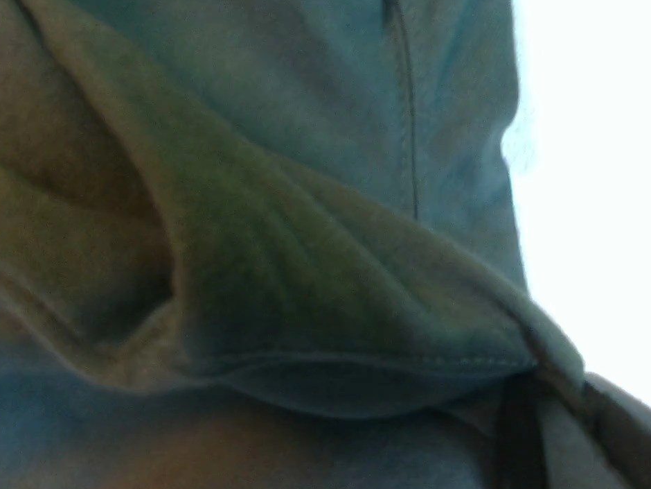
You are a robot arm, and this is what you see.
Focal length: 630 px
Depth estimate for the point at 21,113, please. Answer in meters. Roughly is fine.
0.13 meters

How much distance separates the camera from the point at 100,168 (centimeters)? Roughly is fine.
13 centimeters

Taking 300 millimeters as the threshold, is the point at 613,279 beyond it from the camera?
no

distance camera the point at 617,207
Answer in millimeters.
185 millimeters

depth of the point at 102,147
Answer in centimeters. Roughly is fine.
13 centimeters

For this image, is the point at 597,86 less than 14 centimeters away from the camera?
no

